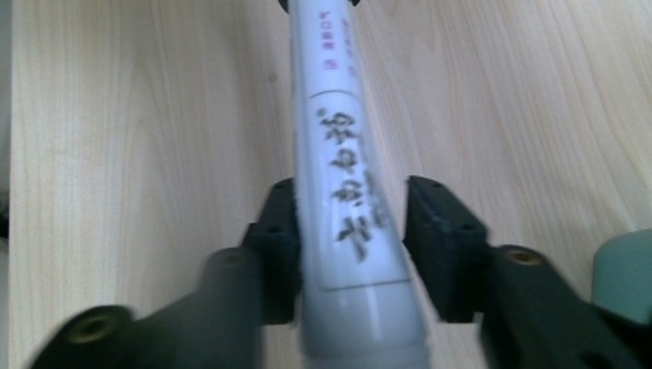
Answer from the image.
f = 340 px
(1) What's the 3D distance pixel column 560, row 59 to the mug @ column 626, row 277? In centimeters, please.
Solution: 14.9 centimeters.
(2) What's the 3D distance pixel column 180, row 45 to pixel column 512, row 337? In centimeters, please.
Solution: 22.7 centimeters.
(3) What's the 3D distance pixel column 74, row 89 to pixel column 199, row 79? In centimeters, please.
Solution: 7.2 centimeters.
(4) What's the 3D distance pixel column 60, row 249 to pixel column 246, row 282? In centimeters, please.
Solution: 16.9 centimeters.
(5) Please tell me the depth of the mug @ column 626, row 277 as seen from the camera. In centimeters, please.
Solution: 17.6 centimeters.
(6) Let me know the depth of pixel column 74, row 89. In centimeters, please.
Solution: 19.6 centimeters.
